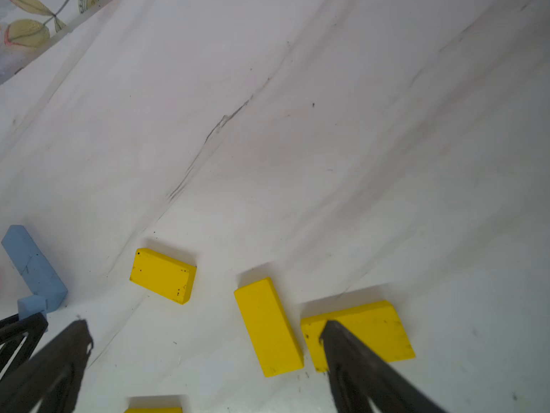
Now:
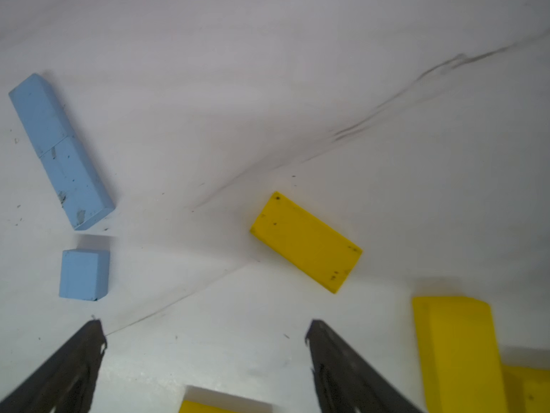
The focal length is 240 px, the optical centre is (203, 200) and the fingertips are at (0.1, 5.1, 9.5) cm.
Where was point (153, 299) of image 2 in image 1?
[98, 344]
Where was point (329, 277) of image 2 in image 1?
[176, 294]
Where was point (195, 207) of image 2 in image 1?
[107, 273]
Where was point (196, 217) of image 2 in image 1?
[109, 280]
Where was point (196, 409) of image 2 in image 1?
[135, 412]
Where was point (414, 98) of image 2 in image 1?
[206, 154]
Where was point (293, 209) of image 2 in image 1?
[147, 257]
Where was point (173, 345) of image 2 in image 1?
[115, 371]
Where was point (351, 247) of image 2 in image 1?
[182, 269]
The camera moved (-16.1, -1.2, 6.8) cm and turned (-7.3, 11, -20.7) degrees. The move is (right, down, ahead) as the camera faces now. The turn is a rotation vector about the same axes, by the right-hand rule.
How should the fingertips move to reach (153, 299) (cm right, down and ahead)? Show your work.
Same point in image 1: (98, 344)
Lens distortion: small
Corrected for the turn = (98, 344) rotated by (7.3, -11, 20.7) degrees = (2, 264)
Shift in x = 2 − 153 = -151 px
Pixels from centre = 2 − 203 = -201 px
Depth = (focal length × move right − pixels from centre × move ahead) / shift = (240 × (-16.1) − (-201) × 6.8) / (-151) = (-3864 − (-1366.8)) / (-151) = -2497.2 / (-151) = 16.5 cm
Right of the camera ≈ -3.4 cm
Down from the camera ≈ 6.4 cm
Offset = (right, down, depth) − fingertips = (-3.4, 6.4, 16.5) − (0.1, 5.1, 9.5) = (-3.5, 1.3, 7.0) cm
Between the fingers? no
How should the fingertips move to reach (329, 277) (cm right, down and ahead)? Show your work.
Same point in image 1: (176, 294)
Lens distortion: small
Corrected for the turn = (176, 294) rotated by (7.3, -11, 20.7) degrees = (103, 241)
Shift in x = 103 − 329 = -226 px
Pixels from centre = 103 − 203 = -100 px
Depth = (focal length × move right − pixels from centre × move ahead) / shift = (240 × (-16.1) − (-100) × 6.8) / (-226) = (-3864 − (-680)) / (-226) = -3184 / (-226) = 14.1 cm
Right of the camera ≈ 7.5 cm
Down from the camera ≈ 4.2 cm
Offset = (right, down, depth) − fingertips = (7.5, 4.2, 14.1) − (0.1, 5.1, 9.5) = (7.4, -0.9, 4.6) cm
Between the fingers? no
